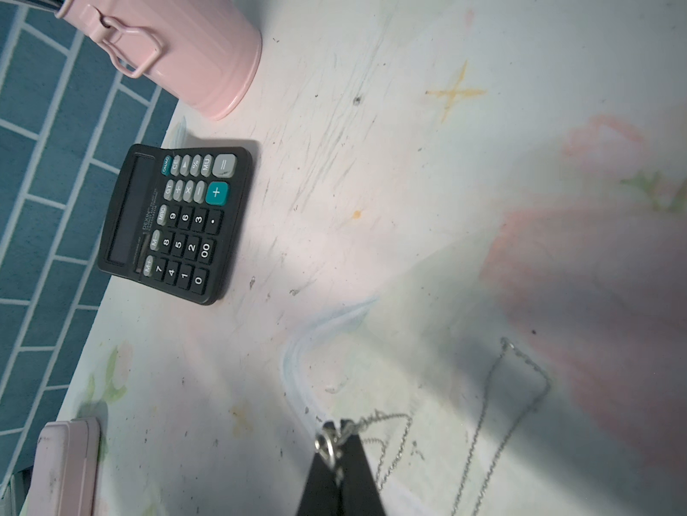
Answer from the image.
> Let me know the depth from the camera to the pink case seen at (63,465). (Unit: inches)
10.0 in
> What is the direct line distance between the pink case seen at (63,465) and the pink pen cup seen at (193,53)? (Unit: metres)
0.358 m
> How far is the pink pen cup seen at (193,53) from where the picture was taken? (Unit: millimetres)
221 mm
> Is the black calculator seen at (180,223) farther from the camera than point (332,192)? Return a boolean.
true
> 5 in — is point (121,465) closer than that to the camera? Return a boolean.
false
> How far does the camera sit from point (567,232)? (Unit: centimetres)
11.7 cm
